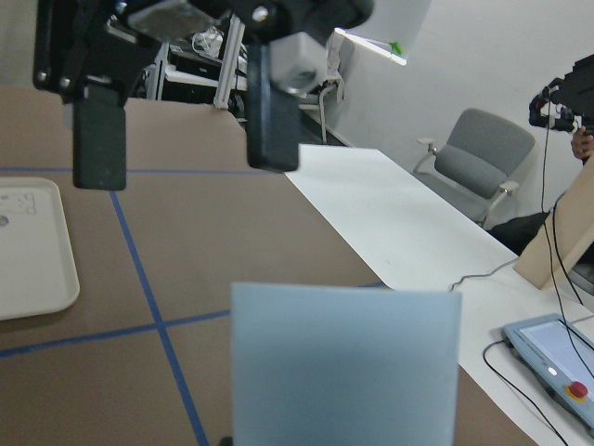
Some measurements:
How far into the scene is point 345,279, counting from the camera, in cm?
74.8 centimeters
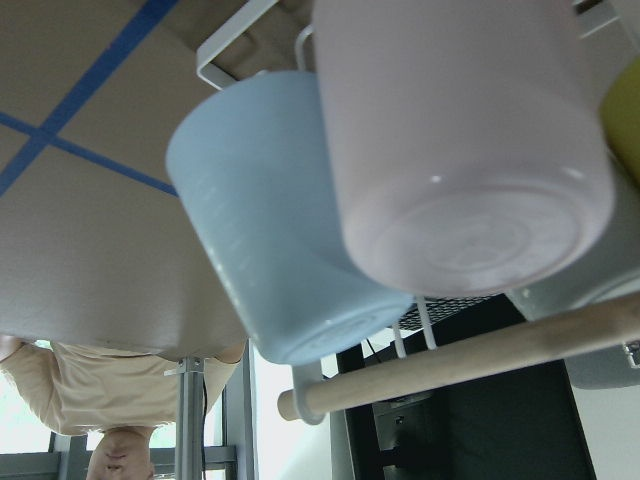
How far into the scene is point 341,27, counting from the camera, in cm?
11.1 centimeters
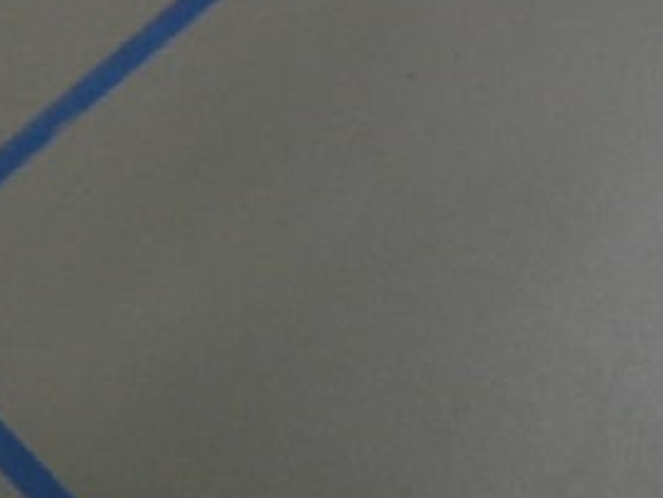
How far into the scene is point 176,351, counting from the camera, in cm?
36.8 centimeters
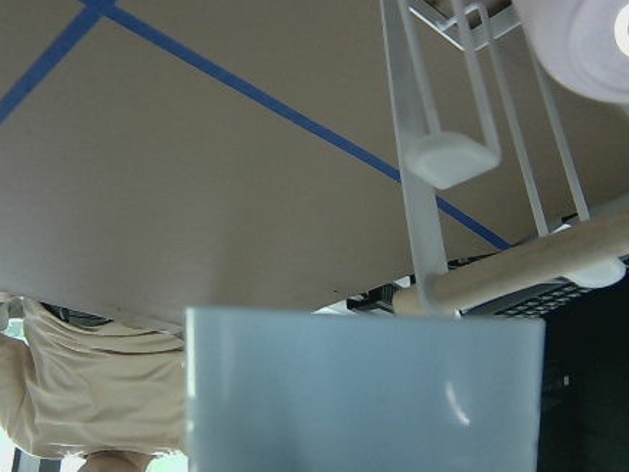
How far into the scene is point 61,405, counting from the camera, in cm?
136.3 centimeters
